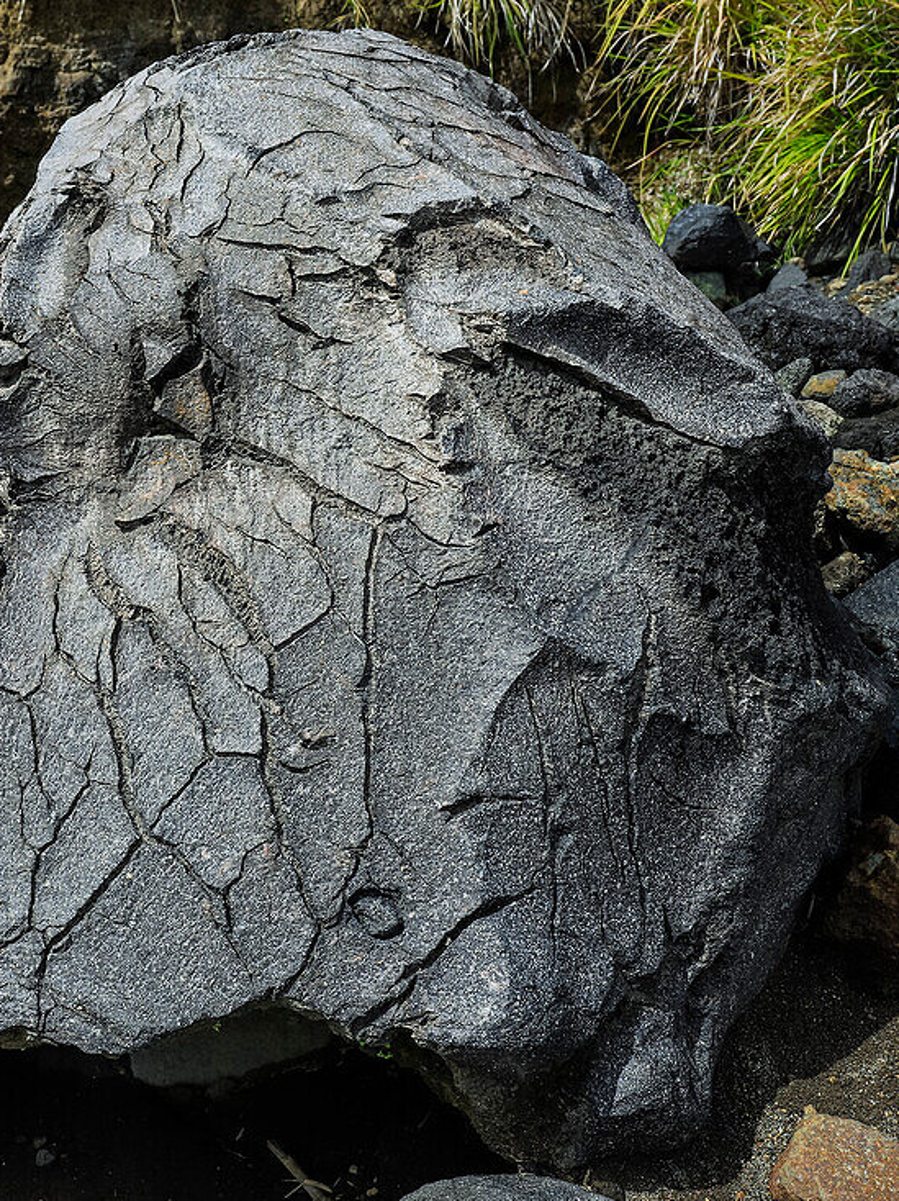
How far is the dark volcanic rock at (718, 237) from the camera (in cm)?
356.8
